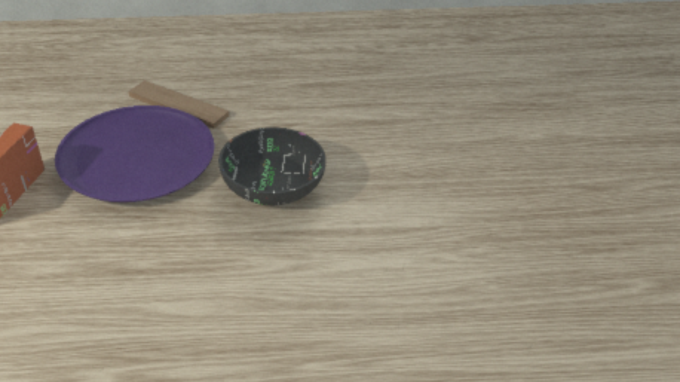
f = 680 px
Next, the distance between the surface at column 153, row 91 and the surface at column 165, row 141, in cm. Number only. 8.8
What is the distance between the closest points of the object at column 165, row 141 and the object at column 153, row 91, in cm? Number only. 0.6
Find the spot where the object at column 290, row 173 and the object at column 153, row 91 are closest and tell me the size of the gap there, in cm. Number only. 5.7
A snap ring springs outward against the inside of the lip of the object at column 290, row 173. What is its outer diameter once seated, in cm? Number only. 9.1
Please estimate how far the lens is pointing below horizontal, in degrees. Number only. 40
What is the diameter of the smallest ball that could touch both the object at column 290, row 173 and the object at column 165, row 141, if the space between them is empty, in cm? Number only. 1.4
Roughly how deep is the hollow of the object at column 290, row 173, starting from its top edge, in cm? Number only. 2.4
